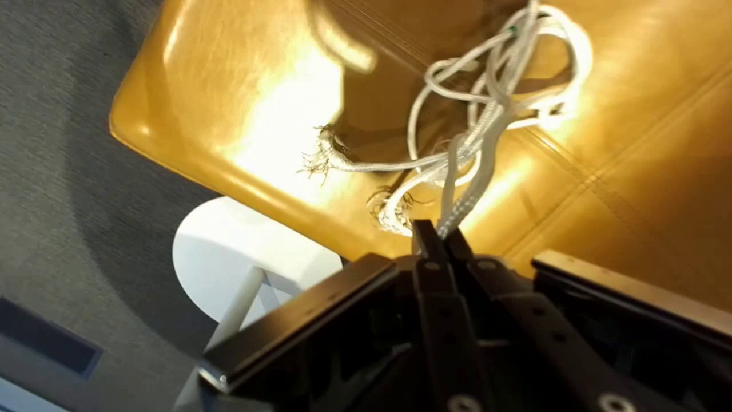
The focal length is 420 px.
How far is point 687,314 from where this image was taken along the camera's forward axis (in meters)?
0.100

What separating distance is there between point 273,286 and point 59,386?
1.204 metres

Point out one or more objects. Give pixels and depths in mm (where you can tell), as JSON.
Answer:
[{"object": "glossy tan seat", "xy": [205, 86], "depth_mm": 385}, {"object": "white rope", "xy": [491, 134]}]

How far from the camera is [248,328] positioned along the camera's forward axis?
9.8 centimetres

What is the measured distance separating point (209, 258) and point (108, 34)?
0.716m

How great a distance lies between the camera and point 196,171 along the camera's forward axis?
16.31 inches

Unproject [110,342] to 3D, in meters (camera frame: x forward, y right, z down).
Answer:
(1.669, -1.014, 0.542)

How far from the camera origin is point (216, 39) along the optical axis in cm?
36.9

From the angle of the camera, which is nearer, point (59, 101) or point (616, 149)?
point (616, 149)

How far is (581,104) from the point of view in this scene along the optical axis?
35.2cm

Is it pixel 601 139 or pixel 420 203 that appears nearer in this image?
pixel 601 139

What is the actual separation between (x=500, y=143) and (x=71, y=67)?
128.4cm

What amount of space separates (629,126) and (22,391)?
2436mm

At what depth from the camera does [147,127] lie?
401mm

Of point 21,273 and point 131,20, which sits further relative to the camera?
point 21,273

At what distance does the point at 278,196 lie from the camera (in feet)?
1.389

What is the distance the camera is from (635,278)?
30.6 cm

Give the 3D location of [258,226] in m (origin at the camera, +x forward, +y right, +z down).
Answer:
(1.330, -0.340, 0.064)
